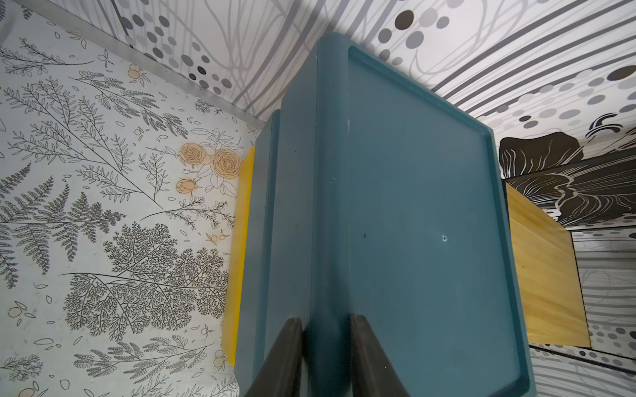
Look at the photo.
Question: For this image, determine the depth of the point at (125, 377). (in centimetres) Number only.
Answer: 21.4

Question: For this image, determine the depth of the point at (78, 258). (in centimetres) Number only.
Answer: 21.2

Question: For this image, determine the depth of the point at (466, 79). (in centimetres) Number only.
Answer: 24.9

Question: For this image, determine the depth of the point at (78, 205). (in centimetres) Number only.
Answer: 21.8

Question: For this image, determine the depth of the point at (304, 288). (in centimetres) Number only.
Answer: 9.6

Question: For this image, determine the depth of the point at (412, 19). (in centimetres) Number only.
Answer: 20.9

